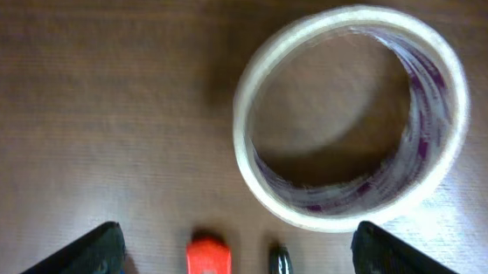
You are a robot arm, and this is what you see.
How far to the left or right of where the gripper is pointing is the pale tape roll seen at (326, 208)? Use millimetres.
Right: 40 mm.
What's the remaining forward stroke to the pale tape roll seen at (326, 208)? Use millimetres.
32 mm.
